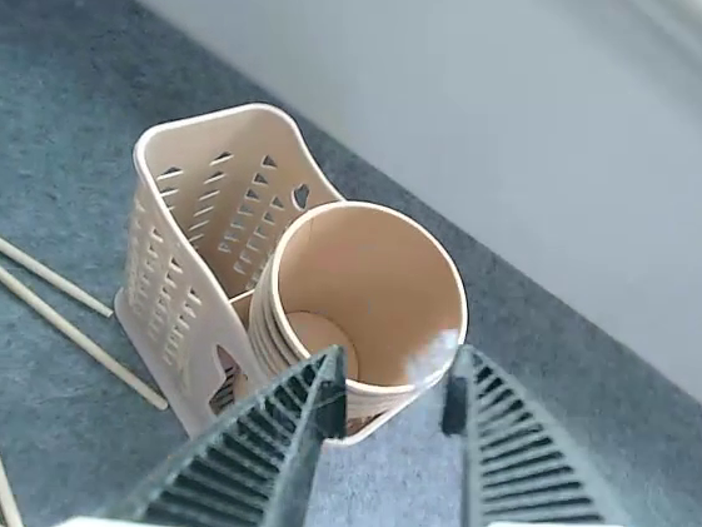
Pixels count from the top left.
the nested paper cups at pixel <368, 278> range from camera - 25 cm.
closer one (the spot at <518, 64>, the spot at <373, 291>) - The spot at <373, 291>.
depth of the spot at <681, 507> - 47 cm.
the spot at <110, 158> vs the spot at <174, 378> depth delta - 7 cm.
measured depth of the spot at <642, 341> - 51 cm.
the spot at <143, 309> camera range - 31 cm.
